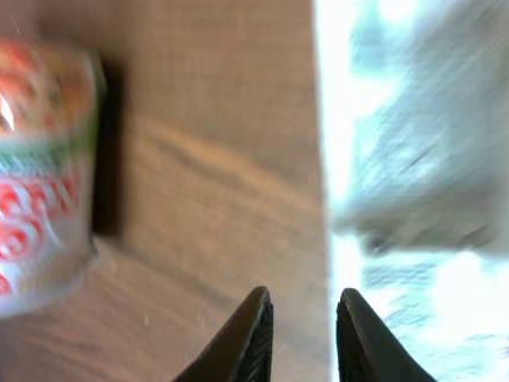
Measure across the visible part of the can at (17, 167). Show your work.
True size ~ 11.2 cm
Endpoints: (17, 41), (17, 314)
Size in pixels = 314 - 41 = 273 px
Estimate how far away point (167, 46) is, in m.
0.166
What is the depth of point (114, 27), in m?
0.177
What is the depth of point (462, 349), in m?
0.141
